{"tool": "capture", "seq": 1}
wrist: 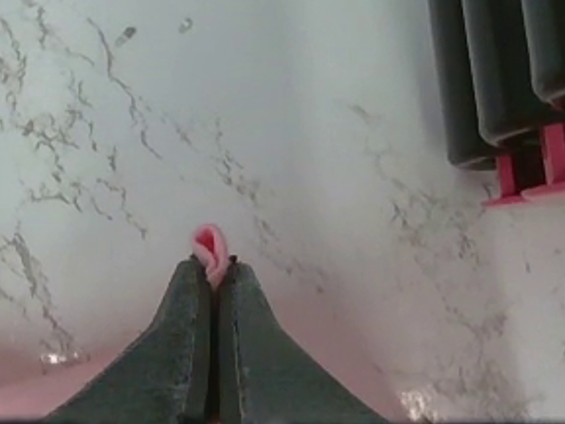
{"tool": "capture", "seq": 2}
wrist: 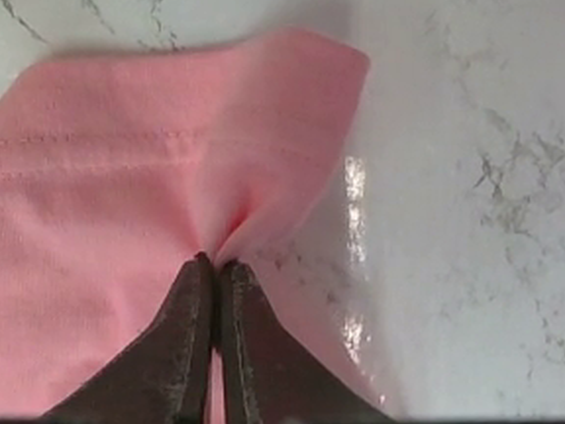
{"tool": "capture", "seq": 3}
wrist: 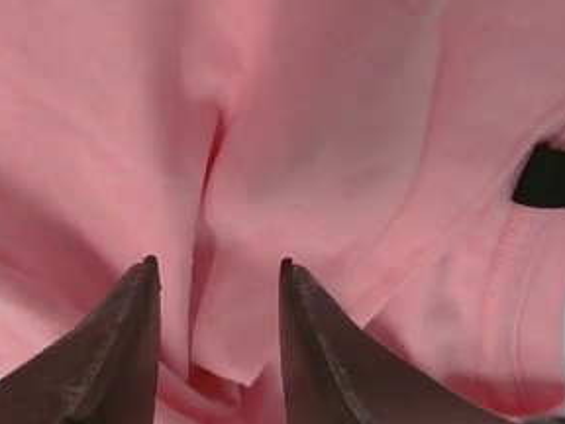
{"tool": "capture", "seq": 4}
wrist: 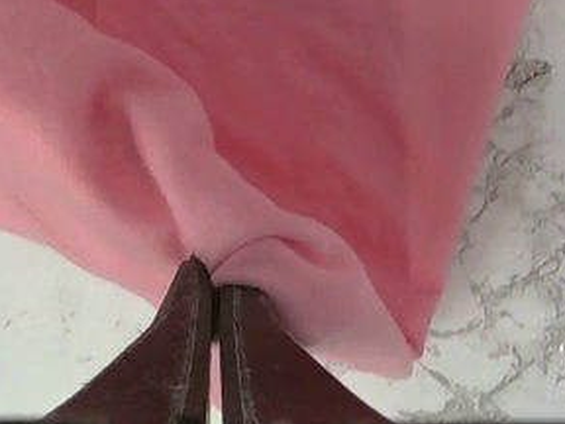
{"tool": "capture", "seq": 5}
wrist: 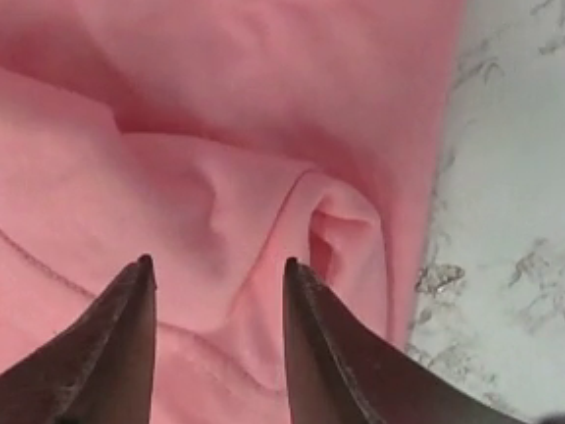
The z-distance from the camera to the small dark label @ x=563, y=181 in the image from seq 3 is 18 cm.
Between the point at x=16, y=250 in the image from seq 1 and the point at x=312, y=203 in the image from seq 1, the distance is 13 cm.
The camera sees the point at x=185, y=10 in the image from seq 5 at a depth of 18 cm.
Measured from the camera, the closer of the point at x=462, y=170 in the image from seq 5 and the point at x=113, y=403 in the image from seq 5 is the point at x=113, y=403 in the image from seq 5.
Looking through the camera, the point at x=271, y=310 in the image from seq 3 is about 19 cm away.
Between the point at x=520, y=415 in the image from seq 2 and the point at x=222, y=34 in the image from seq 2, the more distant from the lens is the point at x=520, y=415 in the image from seq 2.
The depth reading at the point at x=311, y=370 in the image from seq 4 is 9 cm.
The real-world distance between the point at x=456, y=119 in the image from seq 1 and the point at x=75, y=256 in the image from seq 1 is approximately 16 cm.
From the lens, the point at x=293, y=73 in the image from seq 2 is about 16 cm away.
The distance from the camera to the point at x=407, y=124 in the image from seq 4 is 22 cm.
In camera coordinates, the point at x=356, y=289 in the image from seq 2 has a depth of 17 cm.
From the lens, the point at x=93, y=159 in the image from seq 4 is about 14 cm away.
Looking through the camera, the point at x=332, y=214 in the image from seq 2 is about 17 cm away.
